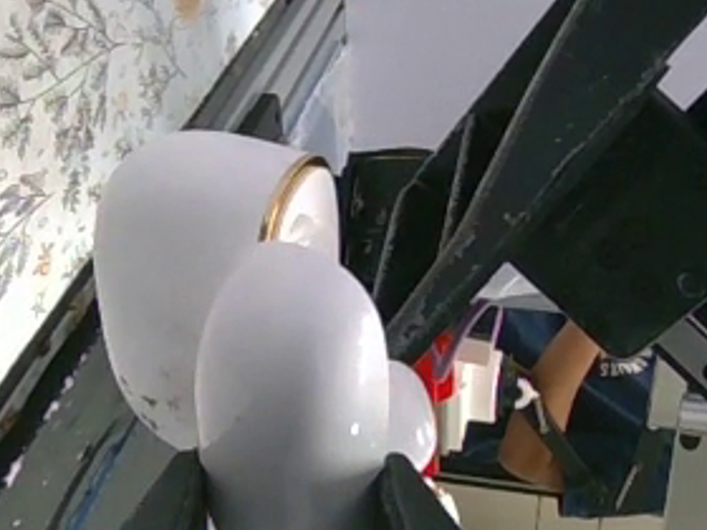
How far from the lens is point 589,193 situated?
0.219 meters

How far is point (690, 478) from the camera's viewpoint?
3.951 ft

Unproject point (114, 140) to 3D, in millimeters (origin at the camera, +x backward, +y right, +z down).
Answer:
(-486, -107, -55)

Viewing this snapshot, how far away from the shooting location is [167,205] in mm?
136

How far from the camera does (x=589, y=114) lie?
18.1cm

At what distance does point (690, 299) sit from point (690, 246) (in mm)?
11

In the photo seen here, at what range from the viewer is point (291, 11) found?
74.2cm

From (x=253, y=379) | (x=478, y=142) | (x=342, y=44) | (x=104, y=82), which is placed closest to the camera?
(x=253, y=379)

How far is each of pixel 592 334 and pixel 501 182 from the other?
65mm

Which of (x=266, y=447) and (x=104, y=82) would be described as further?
(x=104, y=82)

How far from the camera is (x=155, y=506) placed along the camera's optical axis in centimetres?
11.8

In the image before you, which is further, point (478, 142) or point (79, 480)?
point (79, 480)

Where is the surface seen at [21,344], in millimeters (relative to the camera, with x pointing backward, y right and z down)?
(-417, -129, 31)

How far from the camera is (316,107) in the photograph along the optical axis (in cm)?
81.7

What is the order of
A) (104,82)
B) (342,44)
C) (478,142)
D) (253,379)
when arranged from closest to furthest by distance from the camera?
(253,379), (478,142), (104,82), (342,44)

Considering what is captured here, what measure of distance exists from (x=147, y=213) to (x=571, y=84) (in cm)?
7.9

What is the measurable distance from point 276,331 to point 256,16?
22.55 inches

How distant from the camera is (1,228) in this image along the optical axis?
39.4cm

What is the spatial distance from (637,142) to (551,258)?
3.2 centimetres

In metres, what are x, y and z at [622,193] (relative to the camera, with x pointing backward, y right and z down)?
(-0.215, 0.052, -0.014)

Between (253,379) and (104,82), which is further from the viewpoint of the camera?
(104,82)

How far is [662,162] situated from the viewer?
0.687ft
